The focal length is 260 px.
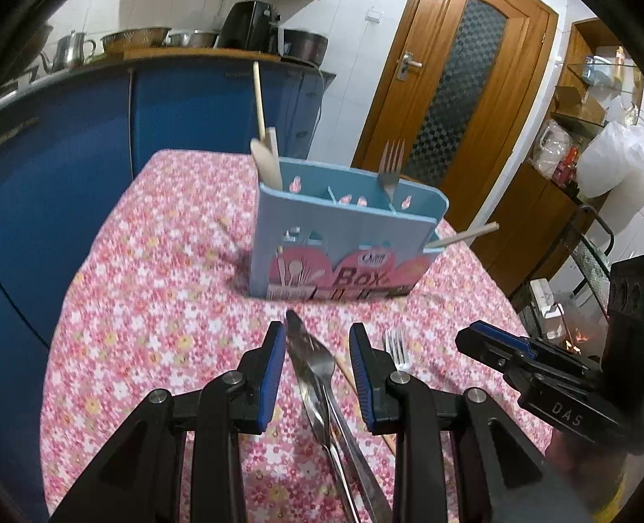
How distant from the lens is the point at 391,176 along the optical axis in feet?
0.760

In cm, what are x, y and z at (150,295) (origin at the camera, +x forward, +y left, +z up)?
(19.1, 15.3, -3.0)

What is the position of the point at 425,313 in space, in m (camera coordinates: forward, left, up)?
(0.265, -0.116, -0.058)

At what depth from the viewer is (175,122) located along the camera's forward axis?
1.550 ft

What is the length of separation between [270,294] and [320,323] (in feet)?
0.173

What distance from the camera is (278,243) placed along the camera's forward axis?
0.192m

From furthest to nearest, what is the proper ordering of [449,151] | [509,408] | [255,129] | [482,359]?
[449,151], [255,129], [509,408], [482,359]

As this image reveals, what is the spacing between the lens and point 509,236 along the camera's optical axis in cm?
109.0

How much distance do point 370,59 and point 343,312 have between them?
4.940 ft

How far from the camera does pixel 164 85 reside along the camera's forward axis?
37.5 cm

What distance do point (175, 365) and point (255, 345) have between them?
66 mm

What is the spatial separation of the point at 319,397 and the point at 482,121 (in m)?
1.598

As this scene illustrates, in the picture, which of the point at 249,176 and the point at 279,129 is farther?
the point at 279,129

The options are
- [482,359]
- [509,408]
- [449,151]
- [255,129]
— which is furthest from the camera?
[449,151]

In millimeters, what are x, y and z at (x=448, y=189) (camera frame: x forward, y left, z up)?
(1414, -789, 452)

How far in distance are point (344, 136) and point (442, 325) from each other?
1461 mm

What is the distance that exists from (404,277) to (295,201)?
0.491 ft

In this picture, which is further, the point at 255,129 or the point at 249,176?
the point at 255,129

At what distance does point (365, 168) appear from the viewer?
1.481 metres

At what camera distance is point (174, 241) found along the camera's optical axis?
0.243 m

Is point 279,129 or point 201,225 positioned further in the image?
point 279,129

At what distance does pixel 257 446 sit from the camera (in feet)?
0.440

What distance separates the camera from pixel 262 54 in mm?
600
